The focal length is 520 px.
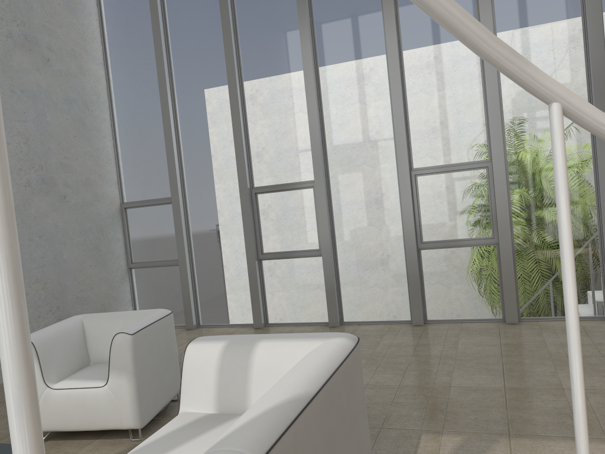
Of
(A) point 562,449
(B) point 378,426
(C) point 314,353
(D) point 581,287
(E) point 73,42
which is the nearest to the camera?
(C) point 314,353

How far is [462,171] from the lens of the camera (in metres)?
5.29

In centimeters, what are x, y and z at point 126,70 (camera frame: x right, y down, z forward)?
(-219, -195, 653)

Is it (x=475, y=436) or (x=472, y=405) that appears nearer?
(x=475, y=436)

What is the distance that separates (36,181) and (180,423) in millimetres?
3904

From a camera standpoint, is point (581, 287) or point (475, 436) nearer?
point (475, 436)

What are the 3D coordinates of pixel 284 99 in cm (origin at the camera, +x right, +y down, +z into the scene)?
(-20, -143, 587)

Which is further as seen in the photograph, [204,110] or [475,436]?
[204,110]

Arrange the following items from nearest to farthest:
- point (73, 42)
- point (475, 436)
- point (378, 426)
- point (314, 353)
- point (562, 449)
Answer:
point (314, 353) → point (562, 449) → point (475, 436) → point (378, 426) → point (73, 42)

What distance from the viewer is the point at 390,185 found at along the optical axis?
5.55m

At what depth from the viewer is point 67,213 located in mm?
5808

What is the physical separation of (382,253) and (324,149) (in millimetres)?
1296

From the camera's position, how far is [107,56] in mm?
6603

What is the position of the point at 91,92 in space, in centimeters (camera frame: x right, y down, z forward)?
(-255, -162, 633)

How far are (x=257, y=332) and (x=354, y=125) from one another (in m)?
2.52

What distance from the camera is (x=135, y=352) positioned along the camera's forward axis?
3273mm

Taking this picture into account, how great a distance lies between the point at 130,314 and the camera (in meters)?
3.86

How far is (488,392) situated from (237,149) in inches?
148

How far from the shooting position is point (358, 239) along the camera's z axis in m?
5.71

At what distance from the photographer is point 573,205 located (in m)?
4.99

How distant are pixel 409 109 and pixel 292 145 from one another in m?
1.34

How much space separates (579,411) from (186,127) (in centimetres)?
607

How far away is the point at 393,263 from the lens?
5.60m
